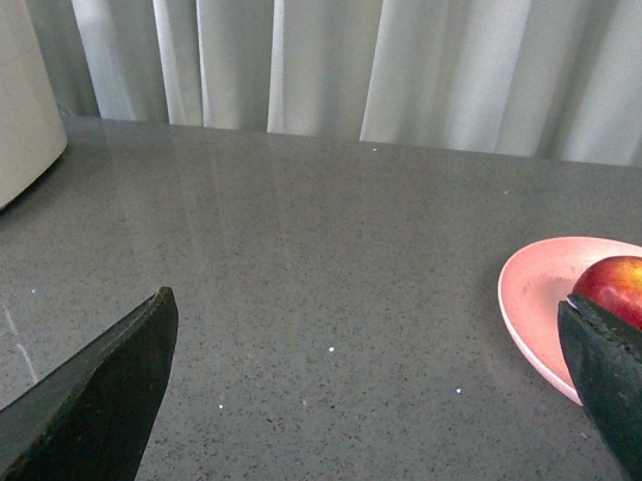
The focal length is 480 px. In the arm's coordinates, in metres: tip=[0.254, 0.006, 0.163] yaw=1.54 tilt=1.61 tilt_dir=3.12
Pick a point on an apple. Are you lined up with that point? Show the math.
Apple: pixel (634, 287)
Spot straight below the gripper: below the picture
Offset right in the picture ≈ 0.238 m
Offset up in the picture ≈ 0.212 m
Picture right, in the arm's axes = (cos(yaw), sin(yaw)) = (cos(1.54), sin(1.54)) = (0.031, 1.000)
Picture up, in the arm's axes = (-sin(yaw), cos(yaw)) = (-1.000, 0.031)
Move = offset right × picture right + offset up × picture up = 0.238 × (0.031, 1.000) + 0.212 × (-1.000, 0.031) = (-0.205, 0.245) m
New position = tip + move = (0.254, 0.006) + (-0.205, 0.245) = (0.049, 0.251) m
Distance to move = √((-0.205)² + 0.245²) = 0.319 m
Lined up (within 0.02 m)? 0.319 ≥ 0.02, so no
